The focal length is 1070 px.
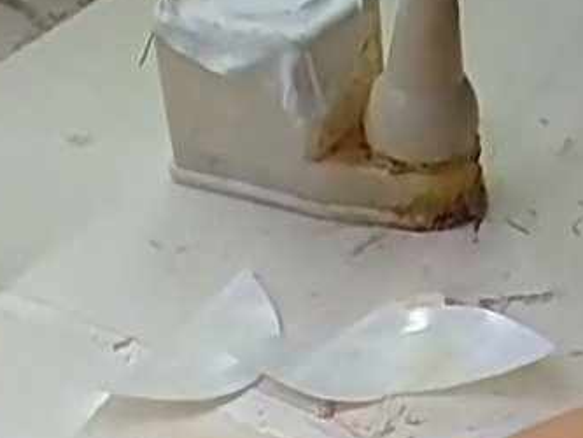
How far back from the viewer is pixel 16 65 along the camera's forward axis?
2.732 feet

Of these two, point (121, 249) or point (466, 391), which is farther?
point (121, 249)

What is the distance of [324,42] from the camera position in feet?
2.06

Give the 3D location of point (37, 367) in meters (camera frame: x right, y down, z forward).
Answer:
(-0.137, 0.080, 0.580)

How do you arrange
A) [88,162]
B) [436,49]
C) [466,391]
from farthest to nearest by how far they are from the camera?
[88,162]
[436,49]
[466,391]

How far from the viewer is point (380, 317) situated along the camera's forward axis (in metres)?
0.60

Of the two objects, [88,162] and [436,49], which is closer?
[436,49]

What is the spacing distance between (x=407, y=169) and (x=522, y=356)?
151mm

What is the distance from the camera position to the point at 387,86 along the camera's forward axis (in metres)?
0.63

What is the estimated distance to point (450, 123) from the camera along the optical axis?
0.65 meters

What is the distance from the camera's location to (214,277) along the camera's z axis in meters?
0.64

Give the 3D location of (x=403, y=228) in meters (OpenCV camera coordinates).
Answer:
(0.069, 0.006, 0.660)

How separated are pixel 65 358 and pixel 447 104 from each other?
0.875ft

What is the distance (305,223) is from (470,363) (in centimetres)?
16.9

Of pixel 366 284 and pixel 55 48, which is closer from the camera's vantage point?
pixel 366 284

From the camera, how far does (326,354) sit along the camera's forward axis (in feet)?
1.89

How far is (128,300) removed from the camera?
624mm

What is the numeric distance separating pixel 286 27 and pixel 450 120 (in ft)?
0.38

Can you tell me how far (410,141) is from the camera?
0.64m

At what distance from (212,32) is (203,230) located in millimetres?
122

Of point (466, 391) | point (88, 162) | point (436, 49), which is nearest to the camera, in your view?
point (466, 391)

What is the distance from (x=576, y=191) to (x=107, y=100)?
0.33 meters

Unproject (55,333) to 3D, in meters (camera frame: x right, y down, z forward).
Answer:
(-0.132, 0.064, 0.604)
